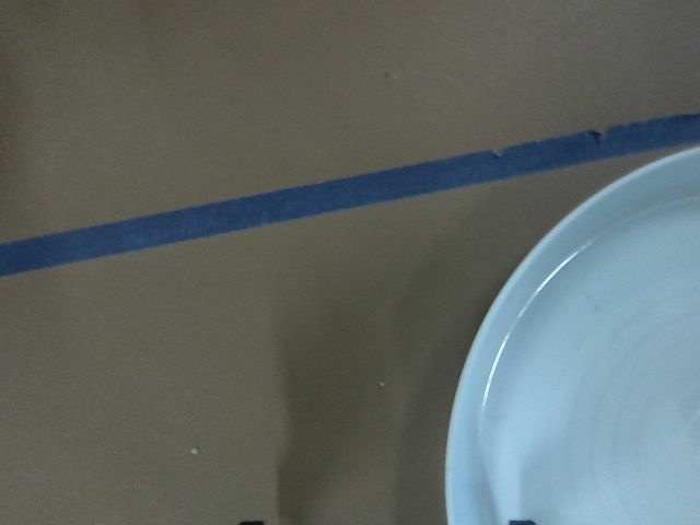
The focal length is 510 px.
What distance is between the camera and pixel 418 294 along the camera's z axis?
15.8 cm

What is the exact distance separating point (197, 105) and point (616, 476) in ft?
0.57

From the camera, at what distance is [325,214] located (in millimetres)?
157

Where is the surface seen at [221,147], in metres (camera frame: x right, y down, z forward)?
(-0.040, -0.036, 0.157)

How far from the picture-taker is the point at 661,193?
156mm

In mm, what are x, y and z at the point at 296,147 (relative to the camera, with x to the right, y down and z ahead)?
(-17, -37, 157)

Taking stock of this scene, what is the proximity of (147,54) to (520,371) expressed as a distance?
0.495ft

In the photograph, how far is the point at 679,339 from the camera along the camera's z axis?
0.16 meters

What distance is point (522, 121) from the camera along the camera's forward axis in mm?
159

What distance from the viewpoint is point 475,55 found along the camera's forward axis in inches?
6.23

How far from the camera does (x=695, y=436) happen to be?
0.16 m

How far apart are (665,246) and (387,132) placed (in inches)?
3.66

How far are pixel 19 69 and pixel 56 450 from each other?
11.8 cm

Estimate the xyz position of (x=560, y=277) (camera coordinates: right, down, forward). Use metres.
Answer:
(0.065, 0.004, 0.158)

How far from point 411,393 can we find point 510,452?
0.116 feet

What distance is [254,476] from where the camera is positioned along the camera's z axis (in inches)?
6.25

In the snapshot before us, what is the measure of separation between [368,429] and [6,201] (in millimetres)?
132

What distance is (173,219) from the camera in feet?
0.52
